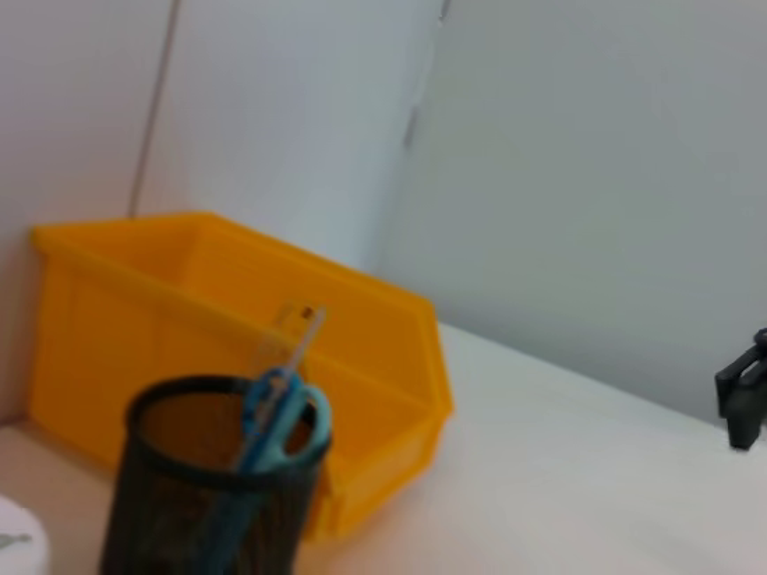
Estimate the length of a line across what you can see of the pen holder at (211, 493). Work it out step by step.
Real size ~ 7.4 cm
Edges: (120, 467), (310, 500)
Apparent size = sqrt((310 - 120)**2 + (500 - 467)**2) = 193 px
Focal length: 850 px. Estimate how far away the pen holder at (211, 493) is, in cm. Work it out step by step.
Depth = focal length * real size / apparent size = 850 * 7.4 / 193 = 32.6 cm
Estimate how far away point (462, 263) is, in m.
0.87
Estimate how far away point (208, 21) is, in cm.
53.3
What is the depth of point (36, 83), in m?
0.43
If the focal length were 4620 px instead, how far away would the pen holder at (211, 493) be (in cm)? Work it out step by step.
Depth = focal length * real size / apparent size = 4620 * 7.4 / 193 = 177.1 cm
